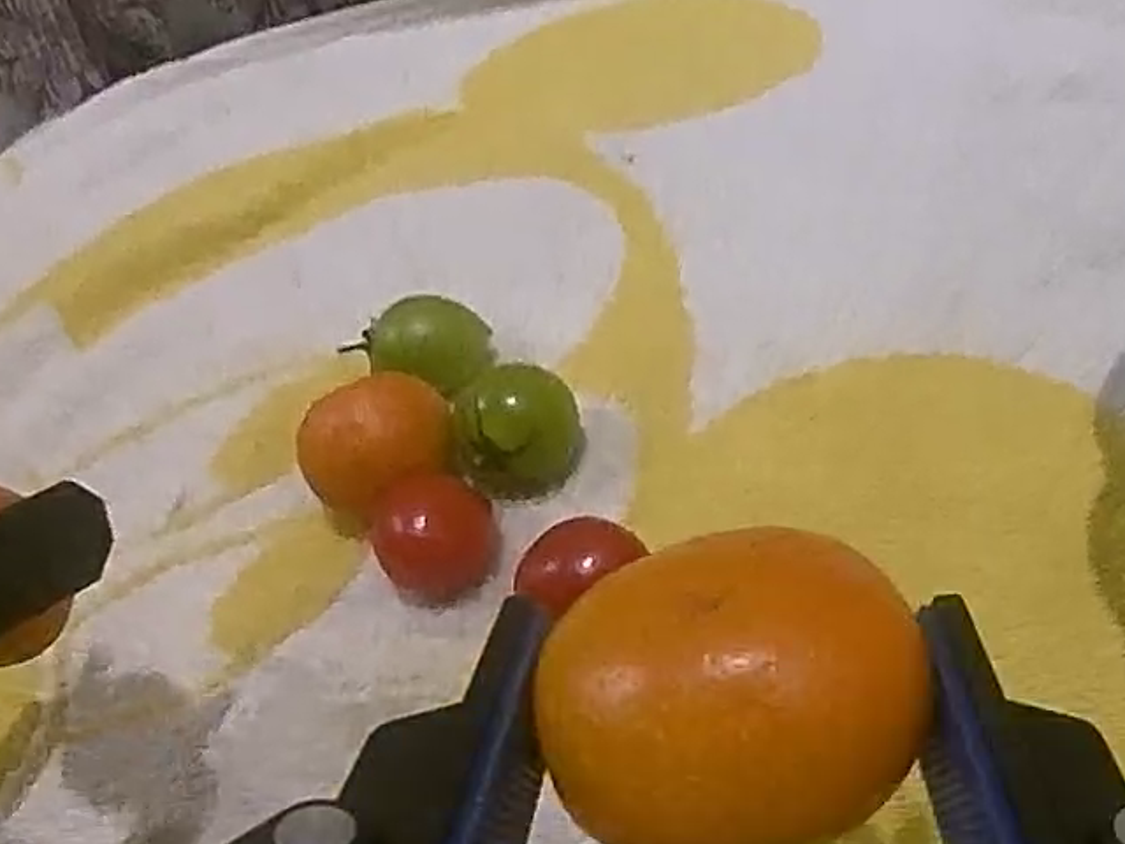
Once the picture is given a quarter turn to the left, is the orange fruit at pixel column 732, row 700 positioned higher or lower than the green fruit at pixel column 517, row 422?
Answer: higher
If the orange fruit at pixel column 732, row 700 were nudged slightly rightward in the image, would it get farther sideways from the green fruit at pixel column 517, row 422?
Answer: yes
In a Cartesian frame with y pointing up over the image, would subtracting the y of the green fruit at pixel column 517, row 422 from the y of the orange fruit at pixel column 732, row 700 give a positive or negative number?
Answer: negative
If a robot cleared objects in order of distance from the camera, nearest first, would the orange fruit at pixel column 732, row 700 be cleared before the green fruit at pixel column 517, row 422?
Answer: yes
